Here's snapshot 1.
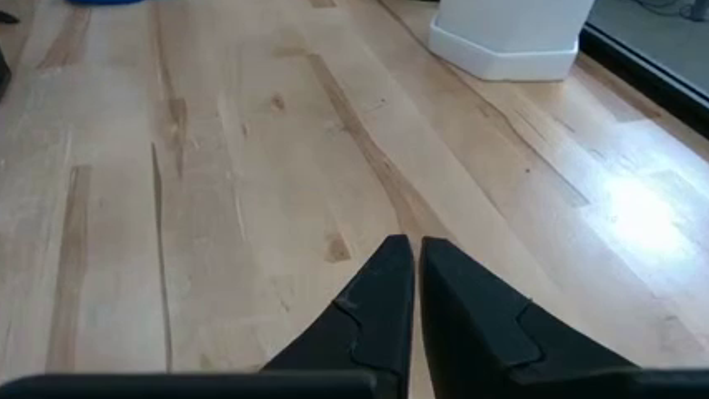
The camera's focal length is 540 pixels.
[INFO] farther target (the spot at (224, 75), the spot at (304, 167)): the spot at (224, 75)
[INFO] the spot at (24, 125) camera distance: 13.3in
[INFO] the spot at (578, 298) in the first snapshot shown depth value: 9.7in
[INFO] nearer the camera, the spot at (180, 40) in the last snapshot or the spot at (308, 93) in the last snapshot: the spot at (308, 93) in the last snapshot
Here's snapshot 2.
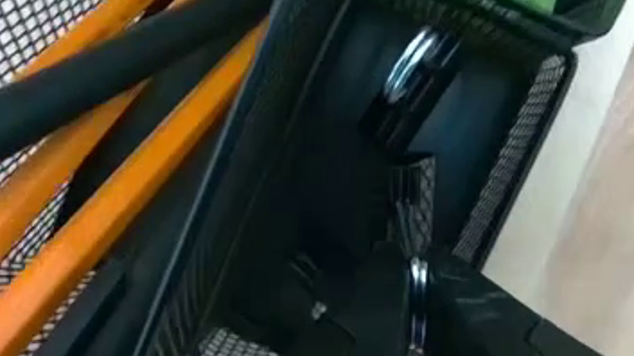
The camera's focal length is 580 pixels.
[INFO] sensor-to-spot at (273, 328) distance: 6.8in
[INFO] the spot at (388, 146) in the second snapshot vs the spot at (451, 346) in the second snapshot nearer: the spot at (451, 346) in the second snapshot
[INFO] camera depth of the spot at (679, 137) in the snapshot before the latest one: 14.1in
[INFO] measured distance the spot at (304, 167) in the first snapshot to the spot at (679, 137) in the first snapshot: 10.1in
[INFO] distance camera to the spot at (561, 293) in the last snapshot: 6.6in
